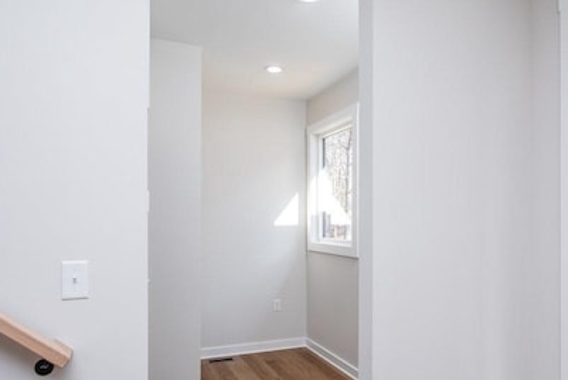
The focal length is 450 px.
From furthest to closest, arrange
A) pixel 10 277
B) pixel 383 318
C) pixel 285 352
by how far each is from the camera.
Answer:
pixel 285 352 → pixel 383 318 → pixel 10 277

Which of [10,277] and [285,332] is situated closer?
[10,277]

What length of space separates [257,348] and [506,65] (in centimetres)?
354

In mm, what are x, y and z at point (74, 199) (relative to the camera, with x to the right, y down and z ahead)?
(-616, 29, 1387)

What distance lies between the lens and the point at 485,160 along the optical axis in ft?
6.74

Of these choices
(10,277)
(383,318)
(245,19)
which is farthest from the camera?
(245,19)

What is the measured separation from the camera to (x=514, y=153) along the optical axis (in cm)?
212

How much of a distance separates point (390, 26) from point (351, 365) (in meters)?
2.86

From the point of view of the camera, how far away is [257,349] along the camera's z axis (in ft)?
14.9

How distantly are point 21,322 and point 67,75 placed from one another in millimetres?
724

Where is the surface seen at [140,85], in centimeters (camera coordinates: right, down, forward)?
(-44, -33, 146)

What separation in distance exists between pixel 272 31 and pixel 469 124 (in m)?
1.62

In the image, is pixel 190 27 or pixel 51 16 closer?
pixel 51 16

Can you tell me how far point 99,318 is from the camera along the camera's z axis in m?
1.39

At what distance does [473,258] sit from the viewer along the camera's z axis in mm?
2007

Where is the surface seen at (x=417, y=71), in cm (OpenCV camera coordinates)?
(59, -52, 194)

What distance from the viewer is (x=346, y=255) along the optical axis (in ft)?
12.8

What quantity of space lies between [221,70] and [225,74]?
11 cm

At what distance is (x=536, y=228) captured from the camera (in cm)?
211

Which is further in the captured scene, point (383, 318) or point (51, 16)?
point (383, 318)

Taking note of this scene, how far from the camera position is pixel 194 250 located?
3.37 m

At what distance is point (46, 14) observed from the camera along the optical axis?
1.39 metres

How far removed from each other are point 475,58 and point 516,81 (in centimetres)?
28
